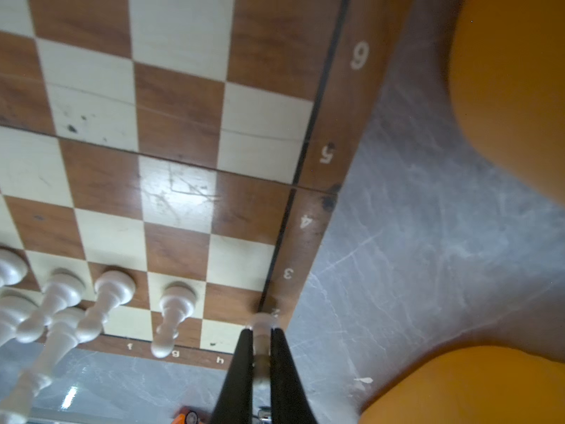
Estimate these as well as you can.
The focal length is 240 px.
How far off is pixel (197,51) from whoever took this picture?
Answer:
Around 6.0 cm.
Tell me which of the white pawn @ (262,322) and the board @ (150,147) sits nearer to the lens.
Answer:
The board.
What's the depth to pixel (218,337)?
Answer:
Around 12.4 cm.
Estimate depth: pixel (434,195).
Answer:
Around 10.4 cm.
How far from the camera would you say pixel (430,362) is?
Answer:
Around 16.0 cm.
